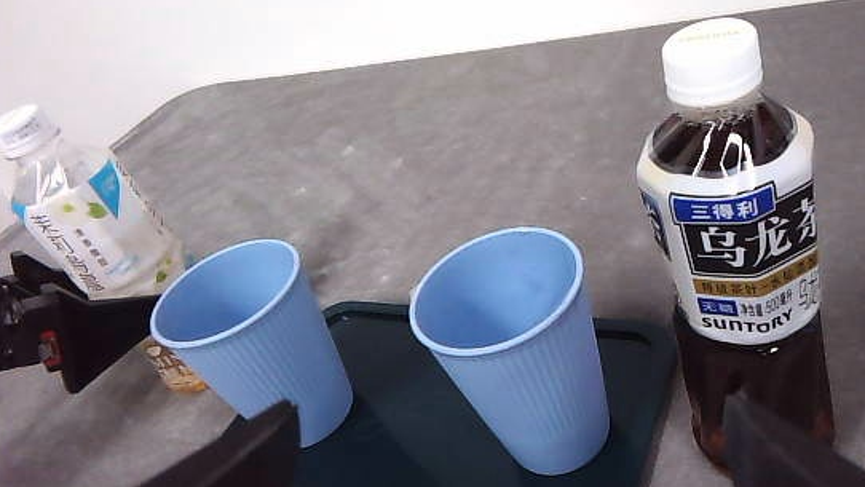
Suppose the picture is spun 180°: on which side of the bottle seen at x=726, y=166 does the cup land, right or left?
right

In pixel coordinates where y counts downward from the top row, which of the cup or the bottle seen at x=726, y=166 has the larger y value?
the cup

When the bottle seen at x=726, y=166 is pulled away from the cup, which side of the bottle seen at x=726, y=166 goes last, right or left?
left

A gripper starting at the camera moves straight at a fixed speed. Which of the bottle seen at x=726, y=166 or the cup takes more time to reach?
the cup

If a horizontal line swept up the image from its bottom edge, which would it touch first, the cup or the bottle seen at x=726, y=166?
the cup

